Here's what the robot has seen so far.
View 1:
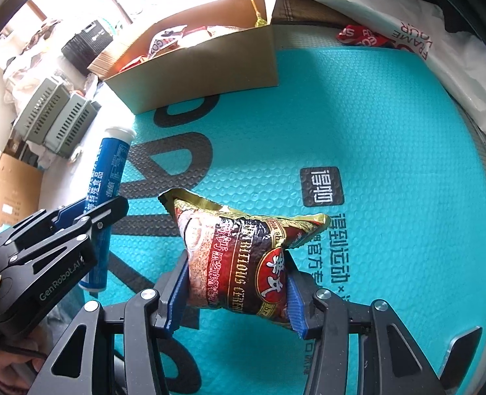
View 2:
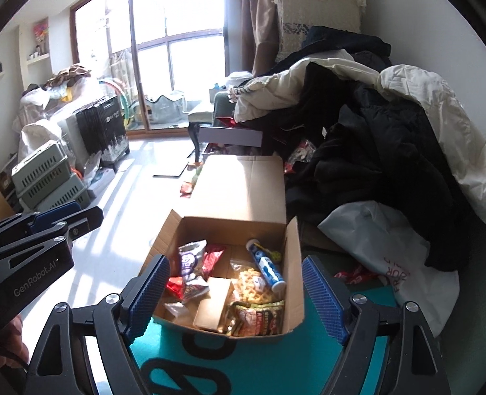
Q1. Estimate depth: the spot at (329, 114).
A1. 437 millimeters

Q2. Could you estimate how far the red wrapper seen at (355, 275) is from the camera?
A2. 381 millimeters

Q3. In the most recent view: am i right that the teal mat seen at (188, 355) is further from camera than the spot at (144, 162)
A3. nope

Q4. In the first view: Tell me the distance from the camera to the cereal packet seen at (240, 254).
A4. 88 millimeters

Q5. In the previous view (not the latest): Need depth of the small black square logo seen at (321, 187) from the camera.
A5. 170 millimeters

